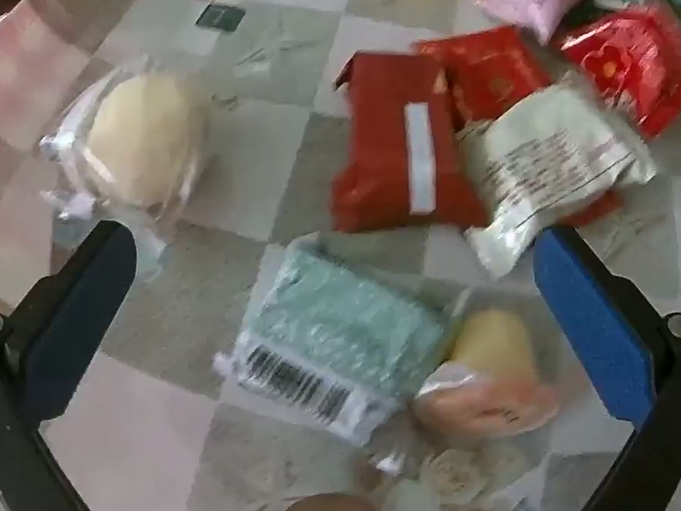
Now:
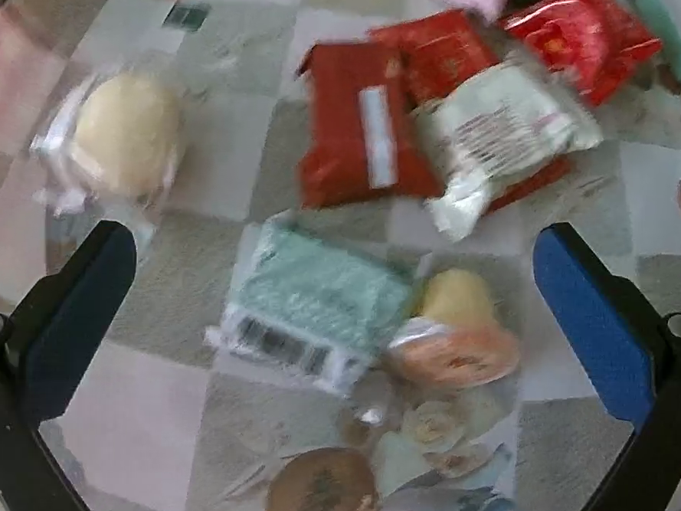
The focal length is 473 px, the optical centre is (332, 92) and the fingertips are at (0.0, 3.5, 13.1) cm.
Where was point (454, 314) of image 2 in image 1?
[490, 360]
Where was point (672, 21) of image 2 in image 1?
out of view
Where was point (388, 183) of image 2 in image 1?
[428, 209]
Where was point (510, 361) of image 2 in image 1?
[545, 414]
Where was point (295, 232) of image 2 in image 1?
[321, 258]
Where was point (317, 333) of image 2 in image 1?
[338, 372]
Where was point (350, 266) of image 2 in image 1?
[379, 299]
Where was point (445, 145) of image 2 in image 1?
[493, 171]
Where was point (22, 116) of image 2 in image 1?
[38, 110]
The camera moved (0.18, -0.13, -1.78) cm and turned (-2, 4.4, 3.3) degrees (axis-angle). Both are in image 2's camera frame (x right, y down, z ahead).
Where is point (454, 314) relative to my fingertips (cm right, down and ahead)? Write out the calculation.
Match in image 1: (490, 360)
Lens distortion: too large to triangulate
Depth by eye ≈ 14.4 cm
Right of the camera ≈ 4.2 cm
Down from the camera ≈ 7.5 cm
Offset = (right, down, depth) - fingertips = (4.2, 7.5, 14.4) - (0.0, 3.5, 13.1) = (4.2, 4.0, 1.3) cm
Between the fingers? no
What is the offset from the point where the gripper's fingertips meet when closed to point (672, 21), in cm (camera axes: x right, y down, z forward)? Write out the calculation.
Match in image 1: out of view, so can't triangulate
Depth by eye ≈ 24.6 cm
Right of the camera ≈ 22.1 cm
Down from the camera ≈ -4.6 cm
Offset = (right, down, depth) - fingertips = (22.1, -4.6, 24.6) - (0.0, 3.5, 13.1) = (22.1, -8.1, 11.5) cm
Between the fingers? no
